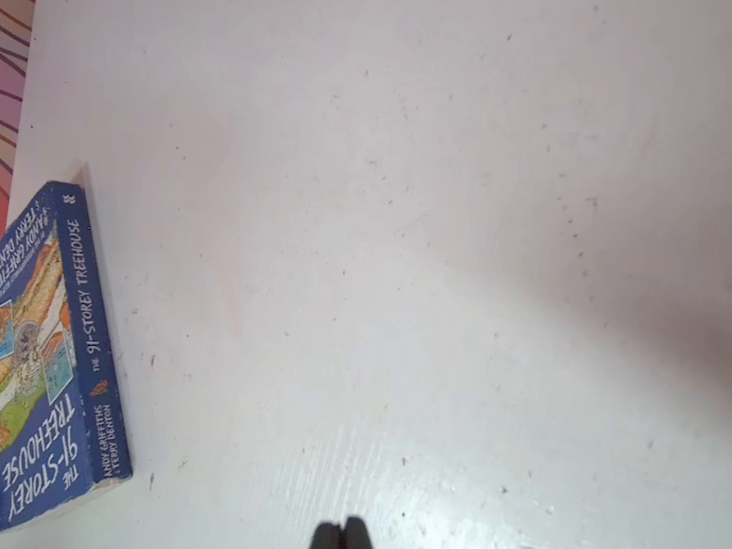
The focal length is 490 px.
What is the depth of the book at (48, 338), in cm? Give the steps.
Actual size ~ 19.8 cm
Edges: (39, 191), (59, 505)
Size in the image = sqrt((59 - 39)**2 + (505 - 191)**2) = 315 px
Distance = focal length * actual size / size in the image = 490 * 19.8 / 315 = 30.8 cm
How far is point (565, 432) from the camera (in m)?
0.14
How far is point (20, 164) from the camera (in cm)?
46.0
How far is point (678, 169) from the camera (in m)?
0.13
